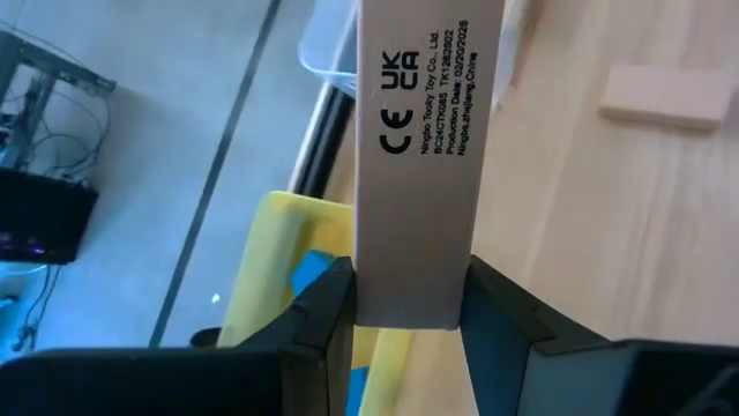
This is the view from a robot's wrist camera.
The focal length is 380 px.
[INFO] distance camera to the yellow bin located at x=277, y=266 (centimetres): 30.8
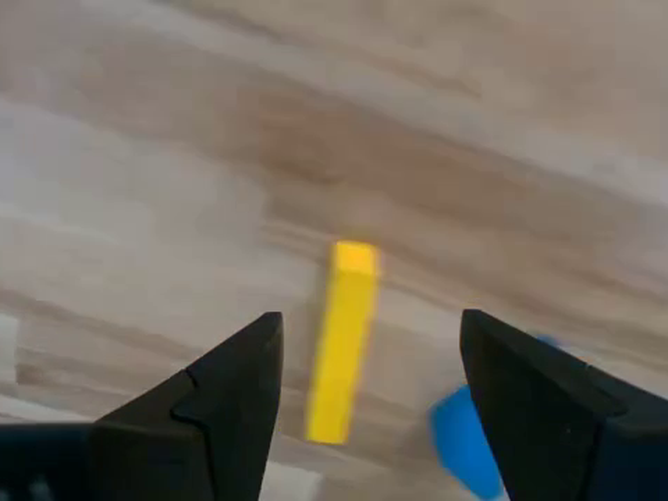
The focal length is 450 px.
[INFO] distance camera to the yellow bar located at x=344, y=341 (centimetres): 16.2
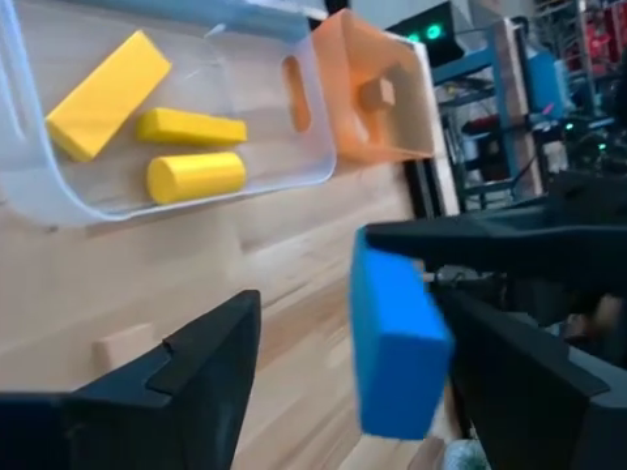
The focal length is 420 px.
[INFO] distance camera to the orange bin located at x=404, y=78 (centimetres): 53.3
